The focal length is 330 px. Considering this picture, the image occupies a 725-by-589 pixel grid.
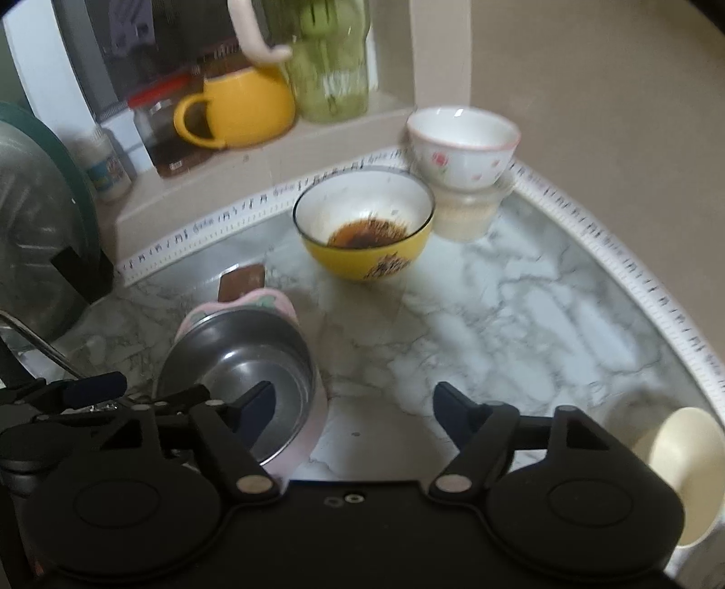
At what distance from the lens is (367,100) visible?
342 mm

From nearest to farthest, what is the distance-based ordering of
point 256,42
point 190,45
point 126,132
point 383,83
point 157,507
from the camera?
point 157,507
point 256,42
point 190,45
point 126,132
point 383,83

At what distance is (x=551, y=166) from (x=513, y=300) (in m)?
0.150

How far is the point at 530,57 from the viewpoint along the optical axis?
228mm

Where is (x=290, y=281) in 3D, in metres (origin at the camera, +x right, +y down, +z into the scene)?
(-0.070, -0.028, 0.357)

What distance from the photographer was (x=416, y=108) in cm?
33.7

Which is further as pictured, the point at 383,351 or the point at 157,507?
the point at 383,351

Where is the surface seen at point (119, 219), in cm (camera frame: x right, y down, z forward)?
(-24.6, -9.2, 27.9)

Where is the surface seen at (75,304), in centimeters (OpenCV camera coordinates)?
(-31.4, -0.4, 28.1)

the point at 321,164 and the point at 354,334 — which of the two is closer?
the point at 354,334

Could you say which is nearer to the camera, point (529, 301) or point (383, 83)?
point (529, 301)

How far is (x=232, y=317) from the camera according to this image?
9.62 inches

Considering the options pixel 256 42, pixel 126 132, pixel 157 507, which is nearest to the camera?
pixel 157 507

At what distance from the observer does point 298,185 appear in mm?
349

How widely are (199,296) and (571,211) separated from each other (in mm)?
417

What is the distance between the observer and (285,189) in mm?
346

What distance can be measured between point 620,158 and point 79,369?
626mm

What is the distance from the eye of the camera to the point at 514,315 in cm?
29.9

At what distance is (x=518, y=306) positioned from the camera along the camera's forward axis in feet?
0.995

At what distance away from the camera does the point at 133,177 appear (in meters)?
0.324

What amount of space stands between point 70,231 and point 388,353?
0.322 meters

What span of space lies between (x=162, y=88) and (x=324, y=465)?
370mm

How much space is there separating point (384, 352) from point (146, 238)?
276 millimetres
